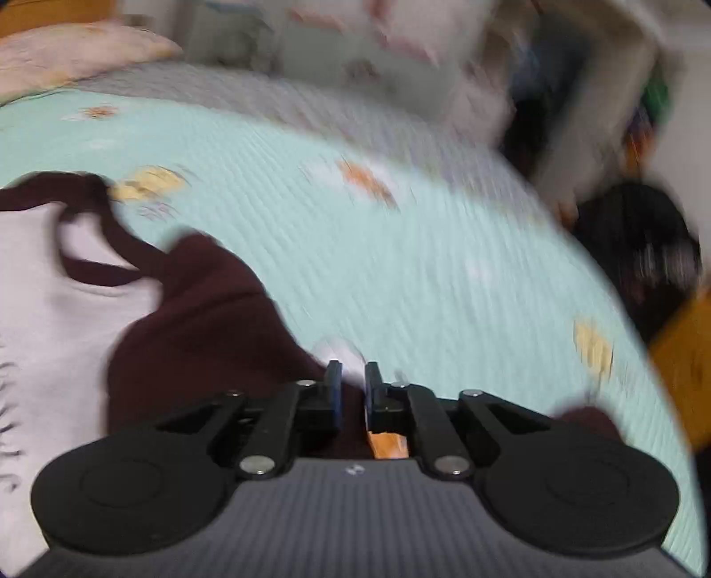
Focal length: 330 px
the surface at (x=368, y=162) depth estimate: 59.3 cm
the surface at (x=263, y=280) camera depth: 27.0 cm
range the surface at (x=130, y=99) to the surface at (x=375, y=323): 83.2 cm
spatial distance the surface at (x=263, y=280) to the surface at (x=455, y=451): 23.5 cm
